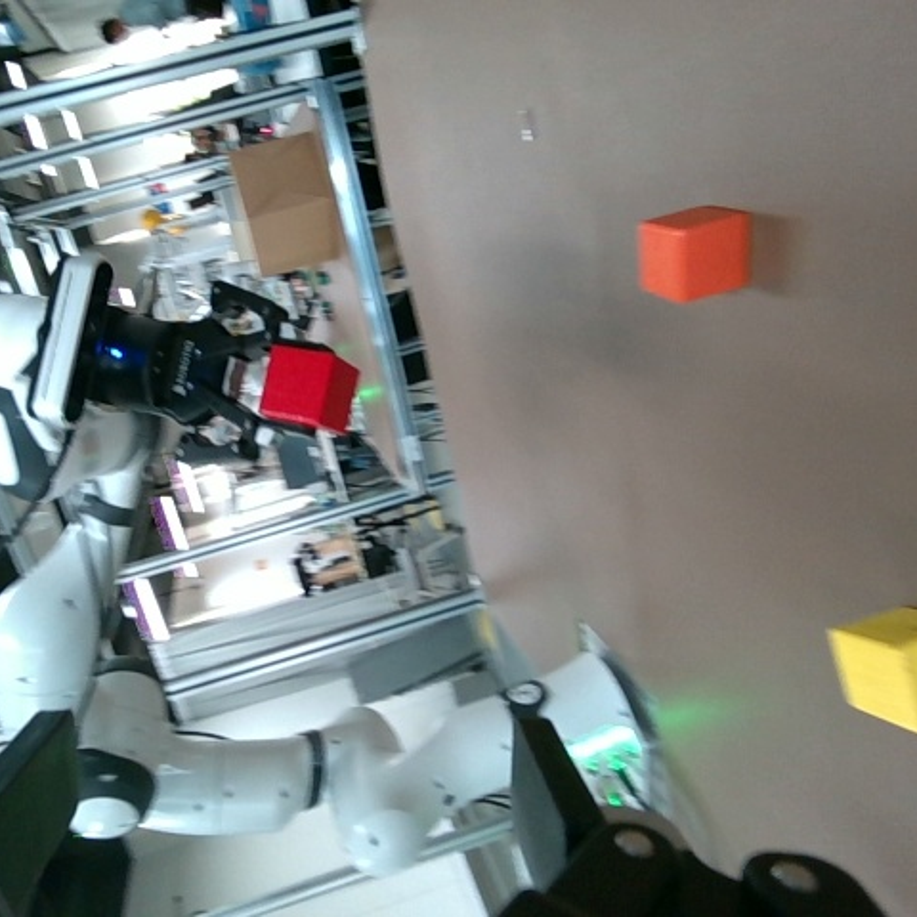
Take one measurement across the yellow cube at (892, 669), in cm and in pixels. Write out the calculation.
Actual span ~ 5.9 cm
Edges: (892, 612), (892, 721)
Span in pixels = 721 - 612 = 109 px
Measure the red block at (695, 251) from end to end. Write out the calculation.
Actual span ~ 6.0 cm
Edges: (695, 209), (695, 298)
Span in pixels = 298 - 209 = 89 px
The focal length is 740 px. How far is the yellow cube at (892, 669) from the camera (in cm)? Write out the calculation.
Distance from the camera = focal length * actual span / span in pixels = 740 * 5.9 / 109 = 40.1 cm
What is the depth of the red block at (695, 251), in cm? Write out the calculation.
Distance from the camera = focal length * actual span / span in pixels = 740 * 6.0 / 89 = 49.9 cm
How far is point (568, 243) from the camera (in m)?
0.728
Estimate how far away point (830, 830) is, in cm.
57.7
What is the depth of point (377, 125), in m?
1.335
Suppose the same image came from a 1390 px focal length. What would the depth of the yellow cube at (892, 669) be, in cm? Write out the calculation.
Distance from the camera = focal length * actual span / span in pixels = 1390 * 5.9 / 109 = 75.2 cm
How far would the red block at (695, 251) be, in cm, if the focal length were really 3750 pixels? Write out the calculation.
Distance from the camera = focal length * actual span / span in pixels = 3750 * 6.0 / 89 = 252.8 cm
